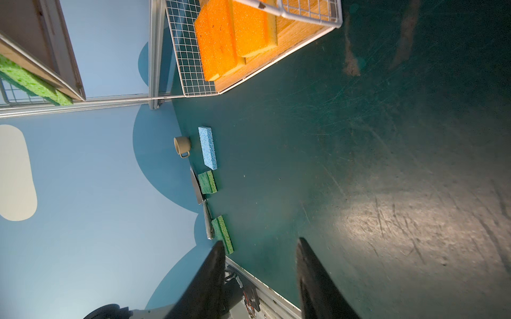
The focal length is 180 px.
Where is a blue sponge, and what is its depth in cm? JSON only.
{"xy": [205, 131], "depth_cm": 52.5}
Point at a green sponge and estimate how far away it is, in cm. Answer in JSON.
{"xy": [219, 224], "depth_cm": 61.0}
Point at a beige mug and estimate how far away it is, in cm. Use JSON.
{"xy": [181, 142], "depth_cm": 72.2}
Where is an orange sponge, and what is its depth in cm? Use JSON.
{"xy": [254, 22], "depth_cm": 23.1}
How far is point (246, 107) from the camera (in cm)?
34.5
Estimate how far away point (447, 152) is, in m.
0.14
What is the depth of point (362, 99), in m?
0.18
